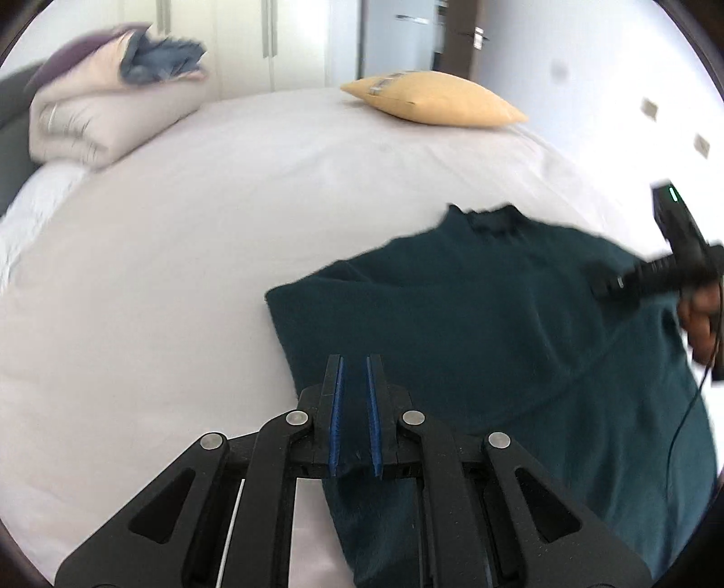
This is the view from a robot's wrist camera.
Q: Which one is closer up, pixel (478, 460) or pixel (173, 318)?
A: pixel (478, 460)
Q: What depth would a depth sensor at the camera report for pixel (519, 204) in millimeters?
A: 422 mm
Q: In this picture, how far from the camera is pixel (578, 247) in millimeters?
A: 336 mm
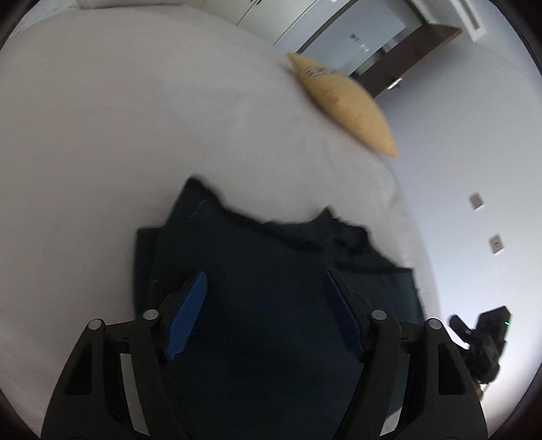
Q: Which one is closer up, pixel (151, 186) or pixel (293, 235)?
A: pixel (151, 186)
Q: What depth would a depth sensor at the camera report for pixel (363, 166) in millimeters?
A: 536 mm
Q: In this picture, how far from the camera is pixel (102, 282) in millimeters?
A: 101 mm
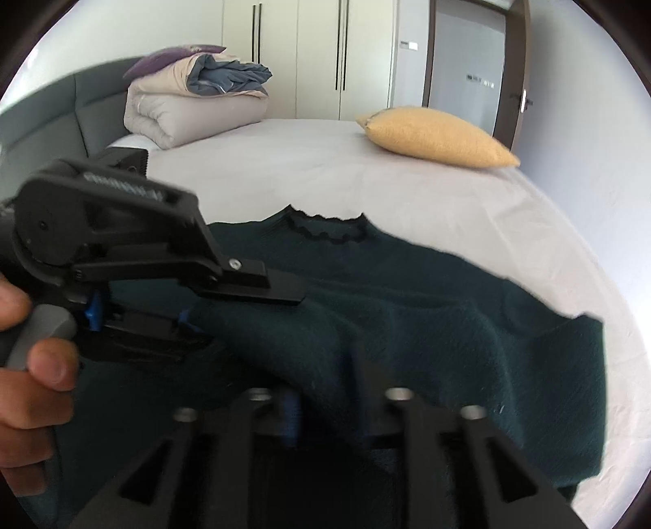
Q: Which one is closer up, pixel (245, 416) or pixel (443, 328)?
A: pixel (245, 416)
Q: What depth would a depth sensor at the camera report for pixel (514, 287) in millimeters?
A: 169 mm
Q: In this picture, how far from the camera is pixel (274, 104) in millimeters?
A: 1689 mm
